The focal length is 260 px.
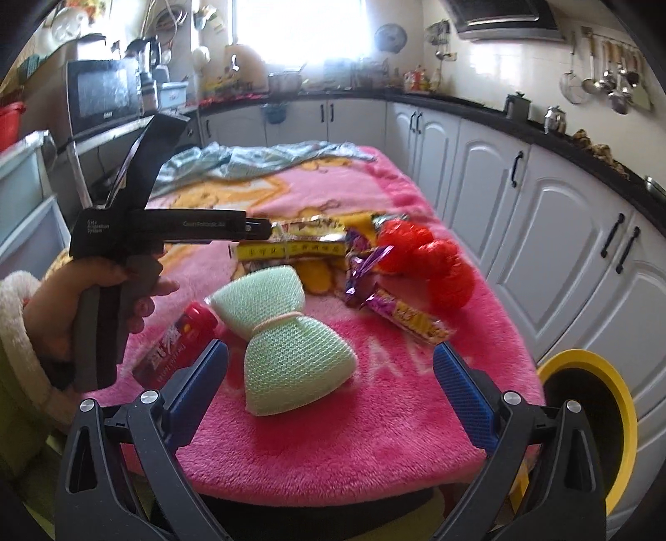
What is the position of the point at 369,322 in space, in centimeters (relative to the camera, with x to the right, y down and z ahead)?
(3.5, 4.4, 22.8)

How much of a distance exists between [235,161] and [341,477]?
2.000ft

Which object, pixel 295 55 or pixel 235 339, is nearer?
pixel 235 339

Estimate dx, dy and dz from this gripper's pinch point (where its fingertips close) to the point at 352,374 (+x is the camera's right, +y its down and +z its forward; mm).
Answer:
(16, 39, 52)

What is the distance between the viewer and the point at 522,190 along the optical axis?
0.622m

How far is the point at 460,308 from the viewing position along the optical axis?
0.233 metres

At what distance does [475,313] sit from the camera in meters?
0.227

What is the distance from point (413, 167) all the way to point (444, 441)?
1.485 meters

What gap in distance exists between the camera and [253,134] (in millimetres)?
1451

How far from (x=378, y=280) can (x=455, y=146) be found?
99.4 centimetres

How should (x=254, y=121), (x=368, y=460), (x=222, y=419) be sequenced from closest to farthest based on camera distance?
1. (x=368, y=460)
2. (x=222, y=419)
3. (x=254, y=121)

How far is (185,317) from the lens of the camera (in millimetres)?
192

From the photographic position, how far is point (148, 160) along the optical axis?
0.414 feet

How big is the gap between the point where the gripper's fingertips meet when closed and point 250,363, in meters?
0.071

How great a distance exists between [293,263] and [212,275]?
0.098 meters

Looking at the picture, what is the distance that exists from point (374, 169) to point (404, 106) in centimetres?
112.3

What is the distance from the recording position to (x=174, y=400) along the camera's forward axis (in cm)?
6.8

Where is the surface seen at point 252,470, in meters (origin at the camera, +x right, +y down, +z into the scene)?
(-0.052, 0.131, 0.126)

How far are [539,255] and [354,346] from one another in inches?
29.43

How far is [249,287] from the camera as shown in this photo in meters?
0.212

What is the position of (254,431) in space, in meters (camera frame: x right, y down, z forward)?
(-0.053, 0.111, 0.150)

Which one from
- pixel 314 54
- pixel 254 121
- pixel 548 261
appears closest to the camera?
pixel 548 261

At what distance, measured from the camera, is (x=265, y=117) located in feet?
4.565

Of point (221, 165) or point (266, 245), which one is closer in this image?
point (266, 245)

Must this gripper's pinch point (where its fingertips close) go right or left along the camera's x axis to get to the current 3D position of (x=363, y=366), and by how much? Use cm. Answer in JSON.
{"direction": "right", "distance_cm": 2.5}

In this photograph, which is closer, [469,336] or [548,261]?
[469,336]

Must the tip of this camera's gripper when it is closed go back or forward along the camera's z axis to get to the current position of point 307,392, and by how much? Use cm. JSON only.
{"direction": "forward", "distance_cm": 2.9}
